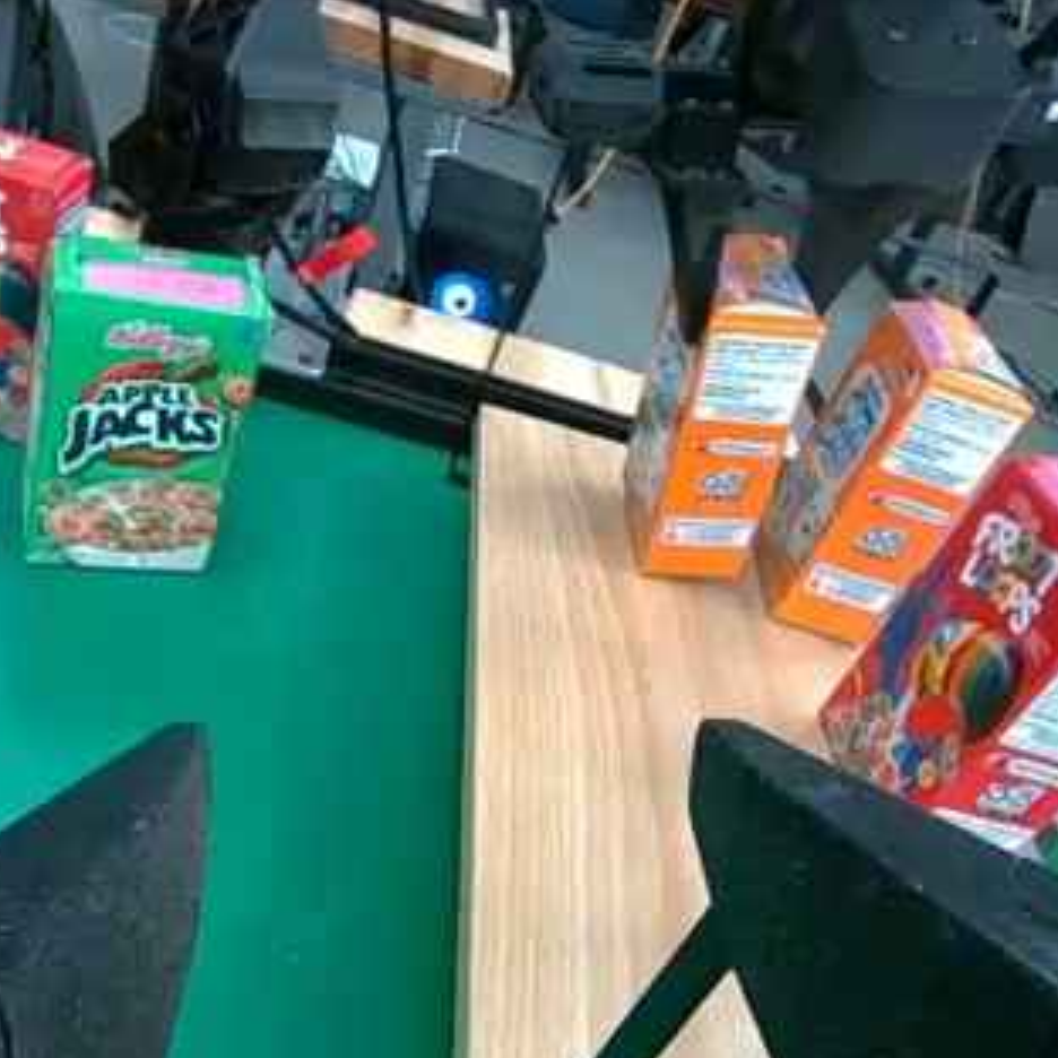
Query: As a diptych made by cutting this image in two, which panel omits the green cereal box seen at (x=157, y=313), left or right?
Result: right
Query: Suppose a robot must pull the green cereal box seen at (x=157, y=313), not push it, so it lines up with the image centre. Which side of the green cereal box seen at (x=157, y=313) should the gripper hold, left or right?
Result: right
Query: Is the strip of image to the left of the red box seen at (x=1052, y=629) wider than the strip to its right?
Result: yes
